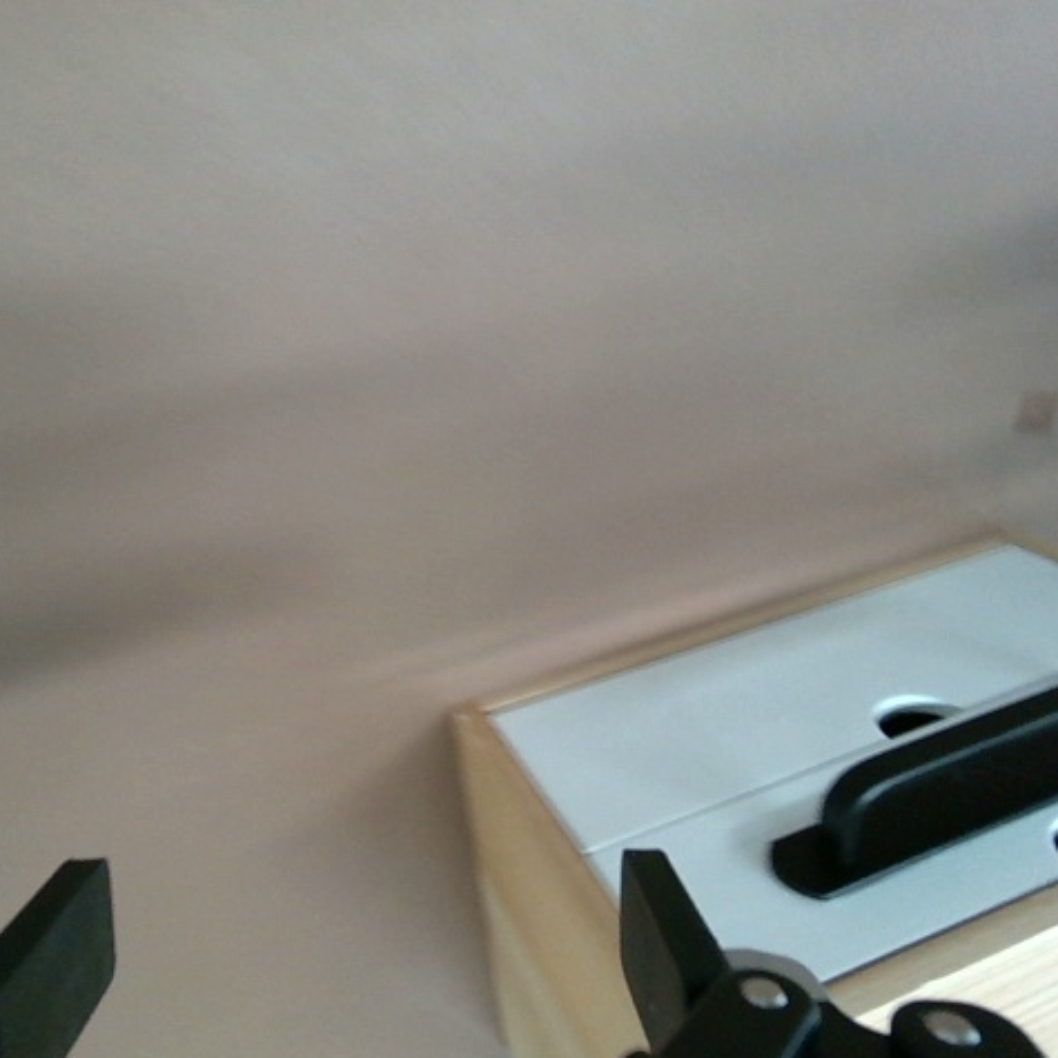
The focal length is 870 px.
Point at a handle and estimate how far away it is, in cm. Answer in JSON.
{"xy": [976, 780], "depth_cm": 30.1}
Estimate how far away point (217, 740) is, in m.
0.386
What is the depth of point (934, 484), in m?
0.470
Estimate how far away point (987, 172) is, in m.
0.412
